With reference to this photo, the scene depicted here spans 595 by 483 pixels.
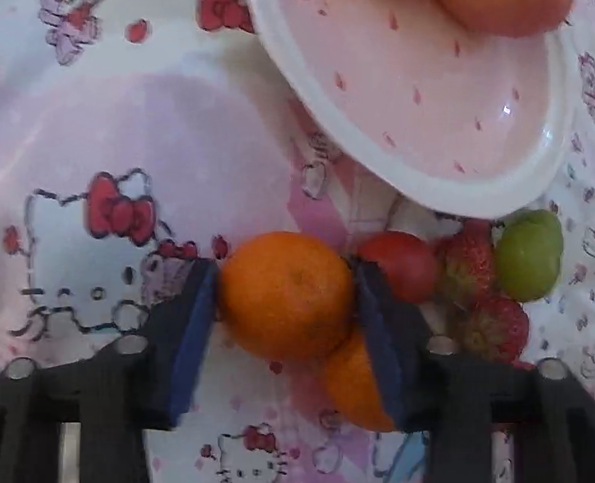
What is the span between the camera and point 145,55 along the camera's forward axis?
0.377 feet

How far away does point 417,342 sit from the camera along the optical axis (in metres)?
0.08

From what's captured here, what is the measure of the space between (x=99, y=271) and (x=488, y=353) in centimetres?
14.5

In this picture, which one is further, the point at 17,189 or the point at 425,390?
the point at 17,189

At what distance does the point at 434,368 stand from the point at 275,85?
0.10 m

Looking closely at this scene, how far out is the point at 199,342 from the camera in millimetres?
93

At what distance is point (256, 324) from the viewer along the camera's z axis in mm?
107

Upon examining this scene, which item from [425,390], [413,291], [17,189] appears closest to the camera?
[425,390]

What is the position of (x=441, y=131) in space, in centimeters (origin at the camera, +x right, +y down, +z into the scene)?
(6.7, -4.8, 16.5)

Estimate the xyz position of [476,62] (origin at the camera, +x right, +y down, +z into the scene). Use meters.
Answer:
(0.097, -0.091, 0.174)

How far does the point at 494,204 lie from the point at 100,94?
15.5 centimetres

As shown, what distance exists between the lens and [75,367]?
7.3 centimetres

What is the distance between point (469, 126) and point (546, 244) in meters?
0.07

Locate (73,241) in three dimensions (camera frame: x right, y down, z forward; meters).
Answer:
(-0.065, 0.002, 0.100)

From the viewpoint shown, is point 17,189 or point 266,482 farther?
point 266,482

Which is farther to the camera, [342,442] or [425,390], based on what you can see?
[342,442]

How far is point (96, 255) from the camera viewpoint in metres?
0.10

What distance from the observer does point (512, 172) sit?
6.38 inches

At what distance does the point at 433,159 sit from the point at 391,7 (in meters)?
0.08

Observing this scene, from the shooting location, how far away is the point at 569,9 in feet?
0.42

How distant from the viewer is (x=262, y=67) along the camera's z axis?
124 millimetres

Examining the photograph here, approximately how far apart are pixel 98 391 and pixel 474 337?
13.5 centimetres

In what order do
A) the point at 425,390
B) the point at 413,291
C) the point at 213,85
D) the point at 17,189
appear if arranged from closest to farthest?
the point at 425,390 → the point at 17,189 → the point at 213,85 → the point at 413,291
